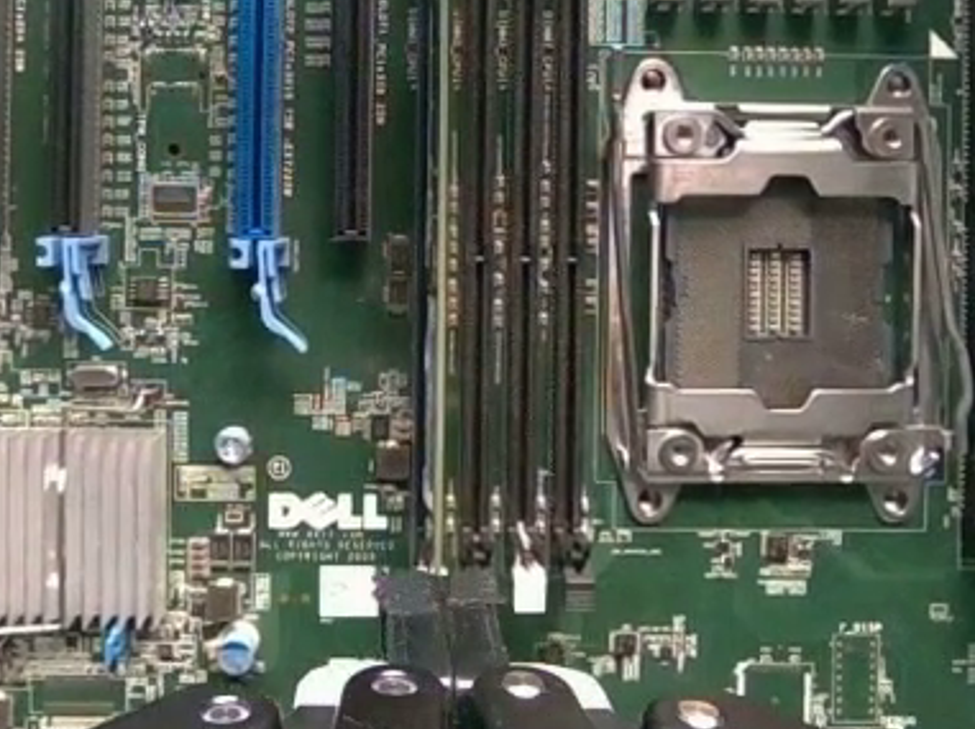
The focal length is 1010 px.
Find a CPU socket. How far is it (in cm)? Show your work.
Pixel: (776, 269)
Endpoints: (774, 107), (777, 483)
Size in pixels = sqrt((777 - 774)^2 + (483 - 107)^2) = 376 px
Physical size ≈ 8.4 cm
Depth = focal length * physical size / size in pixels = 1010 * 8.4 / 376 = 22.6 cm
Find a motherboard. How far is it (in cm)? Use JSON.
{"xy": [520, 116], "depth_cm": 22.6}
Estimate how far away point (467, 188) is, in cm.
22.6
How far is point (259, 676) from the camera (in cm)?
22.6
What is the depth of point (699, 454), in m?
0.222
